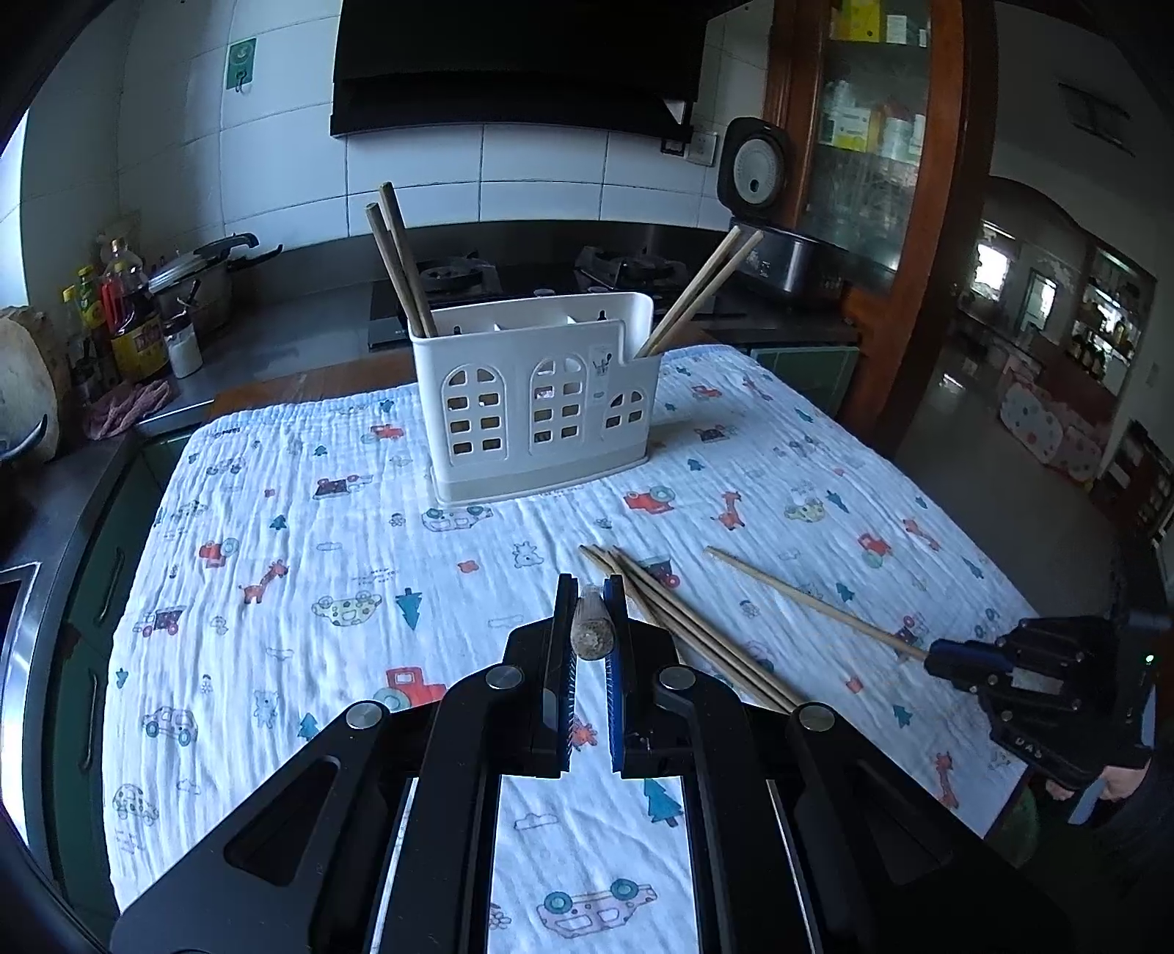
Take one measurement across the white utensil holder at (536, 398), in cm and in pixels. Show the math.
Actual size ≈ 15.8 cm
Edge pixels: (528, 298), (554, 488)
Apparent size = sqrt((554 - 528)^2 + (488 - 298)^2) = 192 px
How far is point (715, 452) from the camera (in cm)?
44.3
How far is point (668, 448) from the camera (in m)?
0.440
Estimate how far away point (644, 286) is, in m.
0.935
